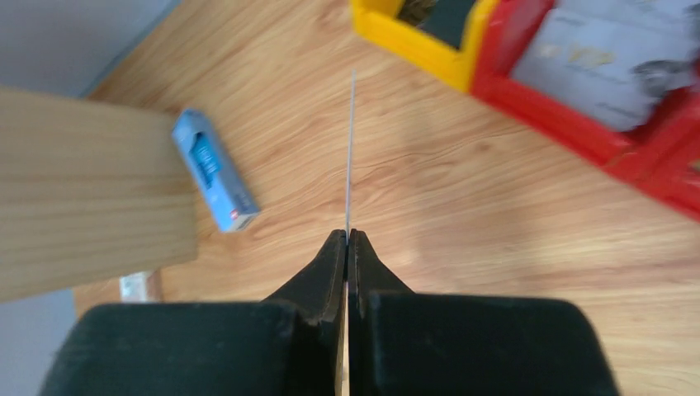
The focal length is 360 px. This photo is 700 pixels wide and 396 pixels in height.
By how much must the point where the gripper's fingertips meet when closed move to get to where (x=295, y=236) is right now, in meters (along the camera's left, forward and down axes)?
(0.051, 0.249, 0.027)

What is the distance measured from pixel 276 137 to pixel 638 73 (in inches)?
12.81

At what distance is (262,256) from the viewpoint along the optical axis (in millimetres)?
427

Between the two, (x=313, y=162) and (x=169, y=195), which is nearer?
(x=313, y=162)

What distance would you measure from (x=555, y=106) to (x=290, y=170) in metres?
0.265

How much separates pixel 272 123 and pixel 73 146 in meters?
0.210

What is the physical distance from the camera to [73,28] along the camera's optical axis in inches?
19.51

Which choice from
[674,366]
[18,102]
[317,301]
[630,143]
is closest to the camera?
[317,301]

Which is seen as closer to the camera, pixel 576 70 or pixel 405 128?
pixel 576 70

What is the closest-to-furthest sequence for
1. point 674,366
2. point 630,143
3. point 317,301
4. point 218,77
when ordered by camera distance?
point 317,301
point 630,143
point 674,366
point 218,77

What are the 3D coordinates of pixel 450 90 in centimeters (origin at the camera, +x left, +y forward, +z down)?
(-8.9, 30.2, -9.0)

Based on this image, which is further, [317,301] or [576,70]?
[576,70]

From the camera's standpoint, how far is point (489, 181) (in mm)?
288

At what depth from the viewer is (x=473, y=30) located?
0.731ft

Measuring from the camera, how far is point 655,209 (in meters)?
0.233

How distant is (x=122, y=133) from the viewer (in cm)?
41.4

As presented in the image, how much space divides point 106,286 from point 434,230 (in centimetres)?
62.5

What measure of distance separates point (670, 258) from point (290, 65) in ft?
1.212

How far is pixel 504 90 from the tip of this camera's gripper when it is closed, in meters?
0.172

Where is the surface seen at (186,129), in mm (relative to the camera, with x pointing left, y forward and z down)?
(200, 442, -84)

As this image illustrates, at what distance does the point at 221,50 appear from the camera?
0.452 m

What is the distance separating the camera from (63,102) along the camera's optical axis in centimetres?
36.7

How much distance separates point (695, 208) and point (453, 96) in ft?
0.569

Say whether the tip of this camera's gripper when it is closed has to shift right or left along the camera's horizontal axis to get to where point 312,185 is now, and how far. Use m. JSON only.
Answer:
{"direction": "left", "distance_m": 0.031}

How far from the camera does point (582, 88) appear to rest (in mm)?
241

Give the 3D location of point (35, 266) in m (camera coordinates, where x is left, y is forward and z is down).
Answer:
(0.306, 0.345, 0.069)

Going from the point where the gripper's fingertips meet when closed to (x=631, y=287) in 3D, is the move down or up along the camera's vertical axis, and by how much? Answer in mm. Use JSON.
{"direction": "down", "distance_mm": 45}
